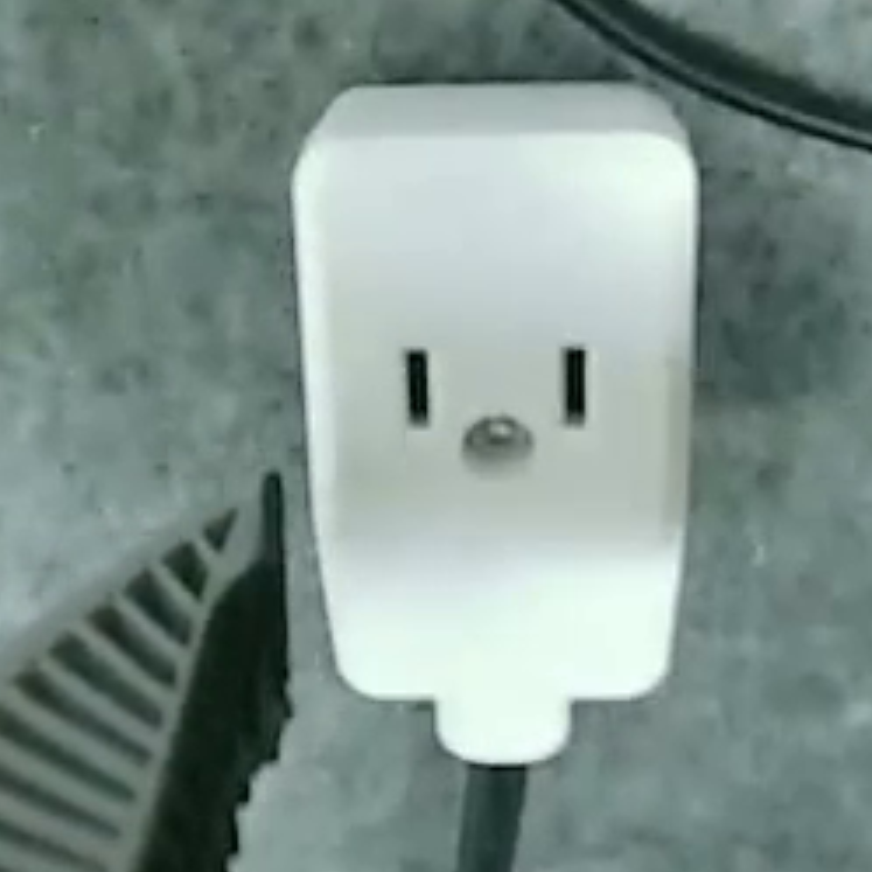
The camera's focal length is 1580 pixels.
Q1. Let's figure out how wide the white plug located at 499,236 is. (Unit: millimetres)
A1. About 29 mm.

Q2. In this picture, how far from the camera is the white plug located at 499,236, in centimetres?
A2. About 11.7 cm.

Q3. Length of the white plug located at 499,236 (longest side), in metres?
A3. About 0.058 m.

